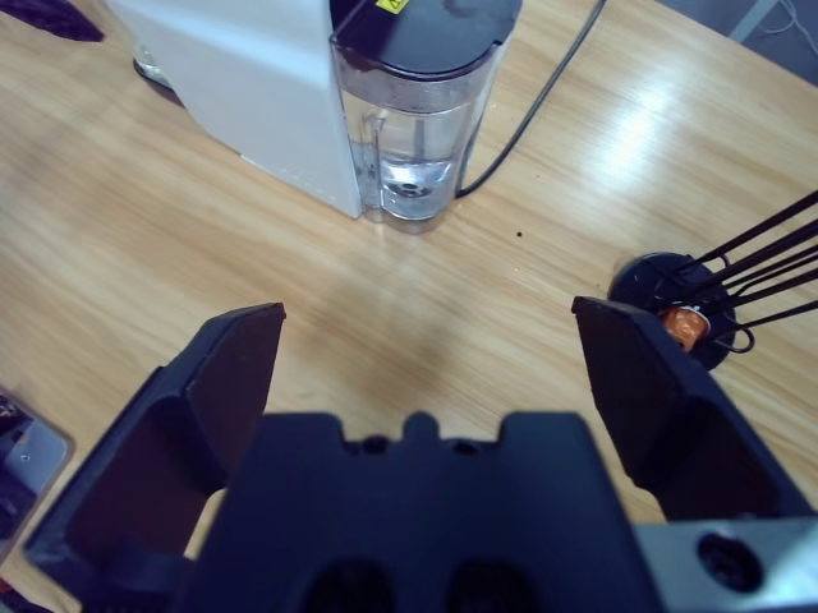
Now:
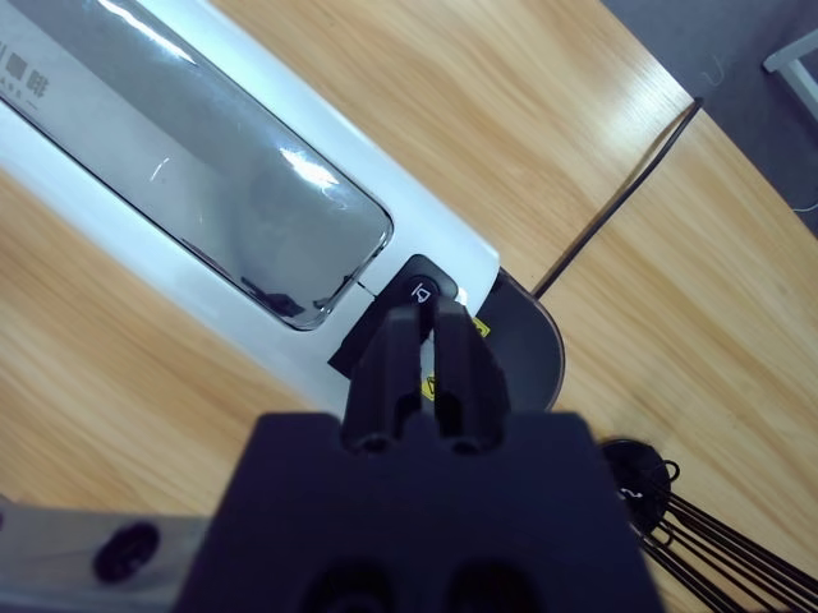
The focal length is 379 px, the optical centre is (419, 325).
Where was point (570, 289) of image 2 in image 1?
[551, 124]
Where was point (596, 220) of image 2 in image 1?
[558, 69]
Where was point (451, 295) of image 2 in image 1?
out of view
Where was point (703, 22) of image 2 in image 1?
hidden
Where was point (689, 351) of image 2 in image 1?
[694, 166]
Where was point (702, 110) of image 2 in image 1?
out of view
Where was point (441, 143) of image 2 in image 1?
hidden
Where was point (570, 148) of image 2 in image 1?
[519, 23]
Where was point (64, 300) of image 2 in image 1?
[84, 191]
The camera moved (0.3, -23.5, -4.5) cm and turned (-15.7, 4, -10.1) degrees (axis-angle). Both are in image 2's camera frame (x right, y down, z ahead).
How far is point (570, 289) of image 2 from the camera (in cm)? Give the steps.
In image 1: (551, 124)
Lens distortion: small
Without the rotation = (551, 124) rotated by (15.7, -4, 10.1) degrees = (594, 5)
Shift in y = 5 − 289 = -284 px
Pixels from centre = 5 − 325 = -320 px
Depth = (focal length × move down − pixels from centre × move ahead) / shift = (379 × (-23.5) − (-320) × (-4.5)) / (-284) = (-8906.5 − 1440) / (-284) = -10346.5 / (-284) = 36.4 cm
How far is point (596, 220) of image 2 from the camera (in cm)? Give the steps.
In image 1: (558, 69)
Lens distortion: small
Without the rotation = (558, 69) rotated by (15.7, -4, 10.1) degrees = (623, -72)
Shift in y = -72 − 220 = -292 px
Pixels from centre = -72 − 325 = -397 px
Depth = (focal length × move down − pixels from centre × move ahead) / shift = (379 × (-23.5) − (-397) × (-4.5)) / (-292) = (-8906.5 − 1786.5) / (-292) = -10693 / (-292) = 36.6 cm
